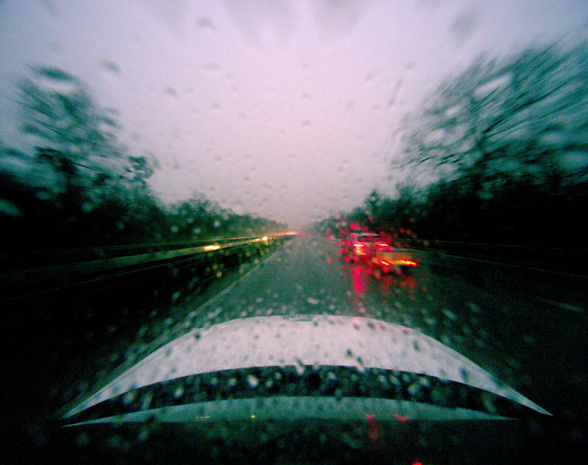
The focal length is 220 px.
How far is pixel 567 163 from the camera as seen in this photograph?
20.0 m

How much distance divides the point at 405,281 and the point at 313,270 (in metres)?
3.44

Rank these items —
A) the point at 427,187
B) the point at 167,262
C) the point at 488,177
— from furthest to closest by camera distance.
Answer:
1. the point at 427,187
2. the point at 488,177
3. the point at 167,262

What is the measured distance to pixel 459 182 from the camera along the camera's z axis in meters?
27.3

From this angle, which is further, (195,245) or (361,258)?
(361,258)

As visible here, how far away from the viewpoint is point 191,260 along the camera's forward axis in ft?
25.1

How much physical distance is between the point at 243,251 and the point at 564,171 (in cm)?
2925

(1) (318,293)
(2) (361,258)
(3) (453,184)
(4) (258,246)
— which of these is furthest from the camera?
(3) (453,184)

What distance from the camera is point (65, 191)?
31.1 metres

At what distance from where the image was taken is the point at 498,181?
75.6 feet

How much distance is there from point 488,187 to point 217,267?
32.9m

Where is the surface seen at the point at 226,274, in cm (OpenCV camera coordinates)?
(-277, 165, 857)

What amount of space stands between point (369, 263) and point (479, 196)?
26693 mm

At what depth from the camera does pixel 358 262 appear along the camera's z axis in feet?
33.2

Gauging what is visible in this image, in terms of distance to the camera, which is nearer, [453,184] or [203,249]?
[203,249]

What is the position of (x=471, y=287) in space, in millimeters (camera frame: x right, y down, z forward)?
(4695, 1500, 5940)

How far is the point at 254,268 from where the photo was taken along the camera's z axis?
967 centimetres

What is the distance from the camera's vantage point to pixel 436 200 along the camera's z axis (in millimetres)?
26799

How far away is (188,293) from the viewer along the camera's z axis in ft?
18.9

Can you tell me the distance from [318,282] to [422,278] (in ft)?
10.9

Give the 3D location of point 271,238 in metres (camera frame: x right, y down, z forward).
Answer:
(-3.82, 1.06, 31.08)

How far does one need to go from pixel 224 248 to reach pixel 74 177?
3535 cm

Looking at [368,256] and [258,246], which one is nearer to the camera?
[368,256]
